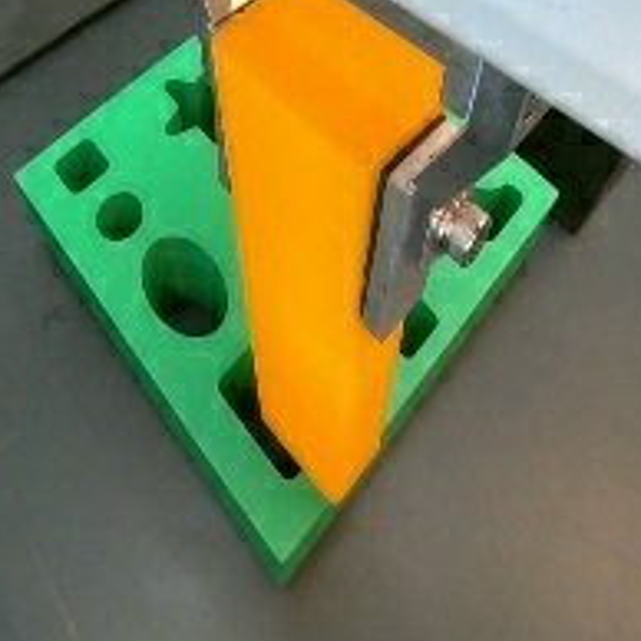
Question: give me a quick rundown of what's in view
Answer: A gripper is holding an orange block above a green board with shaped cutouts, including round, oval, square and star-shaped ones. The board lies on a dark grey surface. Part of a light-coloured panel shows at the top right.

Question: What's the distance from my viewpoint to the spot at pixel <256, 636>? Answer in a sentence.
Answer: The spot at pixel <256, 636> sits about 0.254 m away.

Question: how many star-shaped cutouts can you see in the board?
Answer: There is one star-shaped cutout in view.

Question: Where along the depth axis is the block at <315, 223>, counting from the camera? Tell me briefly.
Answer: 0.127 m from the camera.

Question: What depth would a depth sensor at the camera report for the spot at pixel <358, 84>? Tell me briefly.
Answer: Roughly 0.116 m from the viewpoint.

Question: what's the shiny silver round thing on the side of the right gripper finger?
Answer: A metal screw or bolt head.

